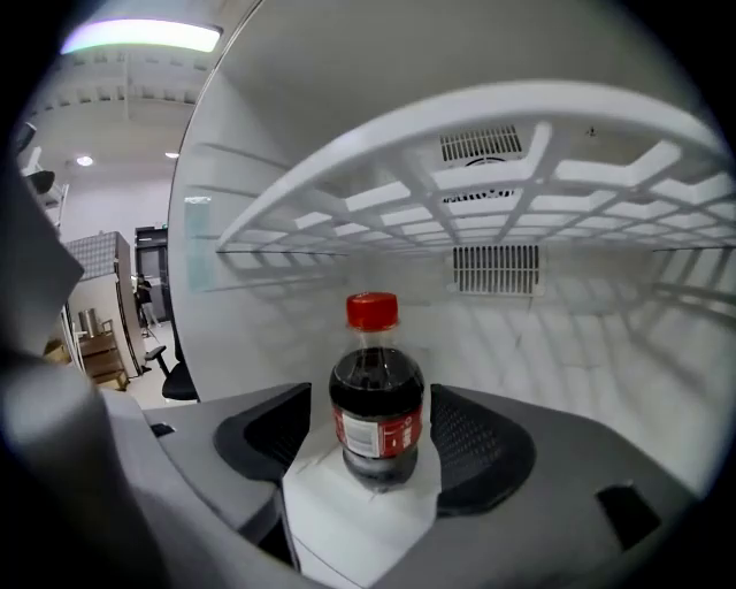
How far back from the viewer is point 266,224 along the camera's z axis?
0.071 metres

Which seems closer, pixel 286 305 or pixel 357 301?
pixel 357 301

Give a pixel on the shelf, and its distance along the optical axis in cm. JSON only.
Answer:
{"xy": [460, 184], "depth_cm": 4.3}

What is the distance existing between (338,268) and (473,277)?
0.159 metres

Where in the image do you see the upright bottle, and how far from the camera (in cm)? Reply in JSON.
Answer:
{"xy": [375, 396], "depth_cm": 8.5}

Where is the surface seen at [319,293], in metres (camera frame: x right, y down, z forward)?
(-0.058, -0.004, 0.193)

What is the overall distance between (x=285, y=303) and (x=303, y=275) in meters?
0.035

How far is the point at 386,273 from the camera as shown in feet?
0.762

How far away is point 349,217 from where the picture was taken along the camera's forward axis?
0.073 metres

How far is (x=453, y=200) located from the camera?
158 millimetres

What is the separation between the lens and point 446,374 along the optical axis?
0.202 m

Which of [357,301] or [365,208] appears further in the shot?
[357,301]

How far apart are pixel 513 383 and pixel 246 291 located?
0.958ft

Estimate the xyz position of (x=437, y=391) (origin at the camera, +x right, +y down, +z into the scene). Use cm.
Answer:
(3.5, 4.9, 8.1)

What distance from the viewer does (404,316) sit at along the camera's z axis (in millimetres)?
226

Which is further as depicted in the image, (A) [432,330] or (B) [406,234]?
(A) [432,330]

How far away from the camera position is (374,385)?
88mm

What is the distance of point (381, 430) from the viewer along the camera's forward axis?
0.081 metres
